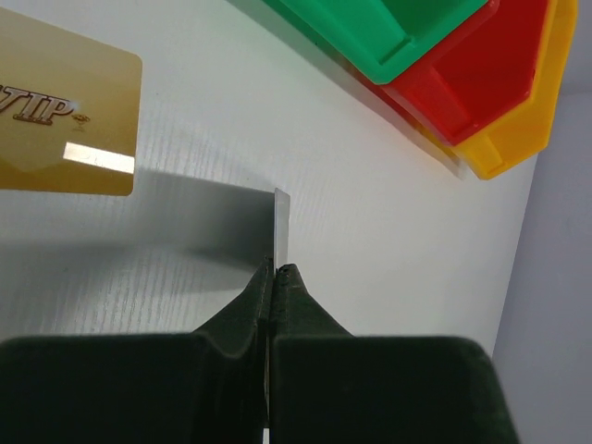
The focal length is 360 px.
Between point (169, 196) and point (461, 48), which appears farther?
point (461, 48)

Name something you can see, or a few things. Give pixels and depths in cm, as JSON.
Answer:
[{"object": "tan-gold card", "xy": [65, 116], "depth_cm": 12.2}]

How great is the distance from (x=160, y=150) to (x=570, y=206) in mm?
803

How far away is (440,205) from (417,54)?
220 mm

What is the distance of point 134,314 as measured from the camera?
153 millimetres

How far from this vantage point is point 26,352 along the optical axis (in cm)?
3.2

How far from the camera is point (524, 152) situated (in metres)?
0.363

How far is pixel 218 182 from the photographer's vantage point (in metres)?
0.174

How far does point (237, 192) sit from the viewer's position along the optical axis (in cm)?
18.3

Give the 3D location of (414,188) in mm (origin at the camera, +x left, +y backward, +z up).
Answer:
(-107, -331, 35)

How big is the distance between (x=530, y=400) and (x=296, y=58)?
80.0cm

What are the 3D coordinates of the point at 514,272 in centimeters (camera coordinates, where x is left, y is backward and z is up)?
(-44.7, -74.2, -9.5)

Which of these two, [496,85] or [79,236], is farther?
[496,85]

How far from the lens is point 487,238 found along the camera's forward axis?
1.777 feet

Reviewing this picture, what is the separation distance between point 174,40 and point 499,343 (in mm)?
820

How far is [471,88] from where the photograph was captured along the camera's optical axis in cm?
28.8

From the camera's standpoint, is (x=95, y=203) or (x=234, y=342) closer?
(x=234, y=342)

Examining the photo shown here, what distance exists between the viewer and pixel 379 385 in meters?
0.030
